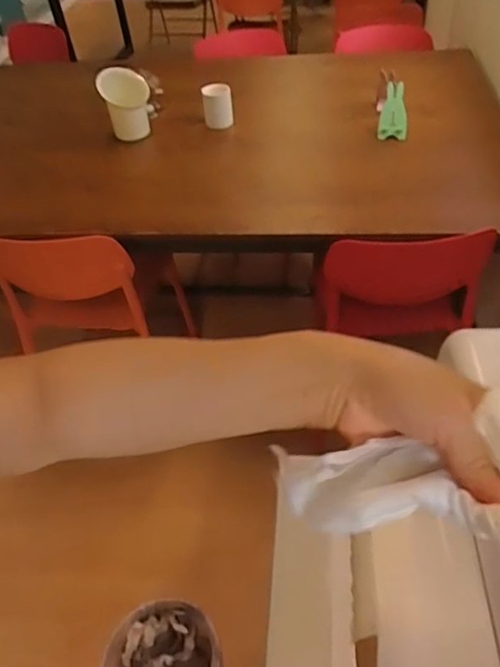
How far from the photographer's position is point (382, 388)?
0.316m

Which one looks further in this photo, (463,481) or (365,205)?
(365,205)

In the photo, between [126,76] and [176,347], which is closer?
[176,347]

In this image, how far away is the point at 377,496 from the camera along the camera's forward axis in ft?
1.023

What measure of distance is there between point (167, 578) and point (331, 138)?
131.3cm

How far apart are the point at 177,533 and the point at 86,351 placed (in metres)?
1.267

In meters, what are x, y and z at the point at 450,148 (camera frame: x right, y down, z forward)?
(0.577, -0.533, 1.557)

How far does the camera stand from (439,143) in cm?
158.0

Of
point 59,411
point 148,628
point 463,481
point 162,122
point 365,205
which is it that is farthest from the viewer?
point 162,122

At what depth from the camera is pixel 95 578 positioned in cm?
151.6

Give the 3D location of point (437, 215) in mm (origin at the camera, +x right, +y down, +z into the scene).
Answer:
(439, -278, 1271)

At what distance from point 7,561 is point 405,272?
4.342ft

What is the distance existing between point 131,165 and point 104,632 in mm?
1275

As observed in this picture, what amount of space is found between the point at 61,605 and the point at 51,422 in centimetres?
136.2

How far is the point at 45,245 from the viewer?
4.077ft

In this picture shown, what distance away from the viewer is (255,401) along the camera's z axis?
346mm

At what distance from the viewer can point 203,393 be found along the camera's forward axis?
1.182 ft

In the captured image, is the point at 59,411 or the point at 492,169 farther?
the point at 492,169

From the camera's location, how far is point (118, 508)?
1580 millimetres

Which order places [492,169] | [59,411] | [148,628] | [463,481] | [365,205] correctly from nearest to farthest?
[463,481] → [59,411] → [148,628] → [365,205] → [492,169]

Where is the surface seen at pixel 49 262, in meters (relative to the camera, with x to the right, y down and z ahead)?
(-0.466, -0.167, 1.290)

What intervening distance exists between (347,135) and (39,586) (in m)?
1.532

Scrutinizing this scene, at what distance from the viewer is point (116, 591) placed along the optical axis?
4.894ft
